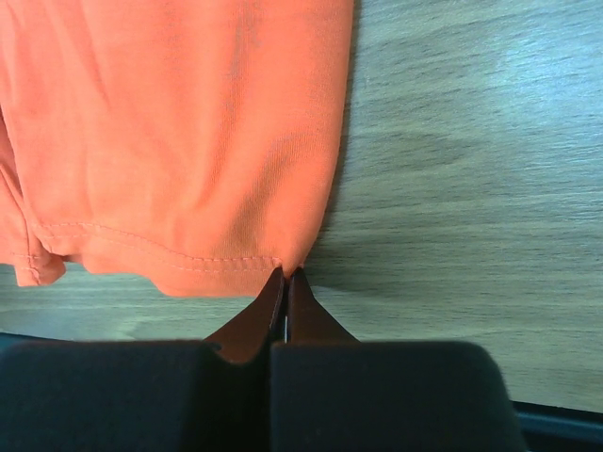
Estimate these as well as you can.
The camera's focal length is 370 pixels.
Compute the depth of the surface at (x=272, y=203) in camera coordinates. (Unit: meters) 0.129 m
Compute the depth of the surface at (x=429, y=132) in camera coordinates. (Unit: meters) 0.105 m
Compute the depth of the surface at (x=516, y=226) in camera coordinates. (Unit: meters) 0.112 m
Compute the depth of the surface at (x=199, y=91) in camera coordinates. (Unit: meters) 0.116 m
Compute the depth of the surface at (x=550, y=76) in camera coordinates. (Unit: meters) 0.089 m
